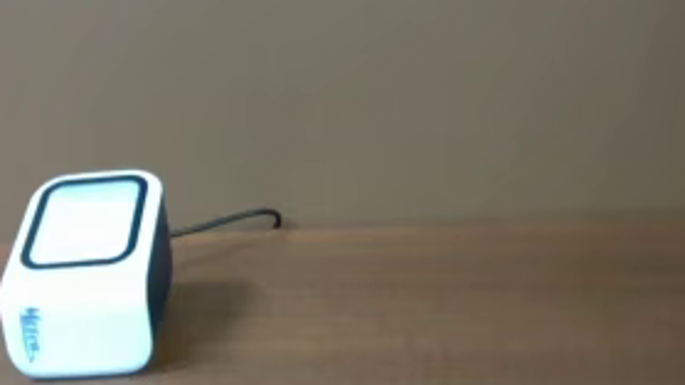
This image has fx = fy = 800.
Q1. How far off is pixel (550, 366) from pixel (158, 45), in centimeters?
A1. 36.0

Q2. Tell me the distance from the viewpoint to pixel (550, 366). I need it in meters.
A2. 0.438

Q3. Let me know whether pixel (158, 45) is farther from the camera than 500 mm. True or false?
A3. True

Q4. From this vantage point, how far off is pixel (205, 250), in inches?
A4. 24.2

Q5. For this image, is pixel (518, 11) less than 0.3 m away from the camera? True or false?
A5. False

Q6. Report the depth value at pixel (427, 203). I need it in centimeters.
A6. 62.6

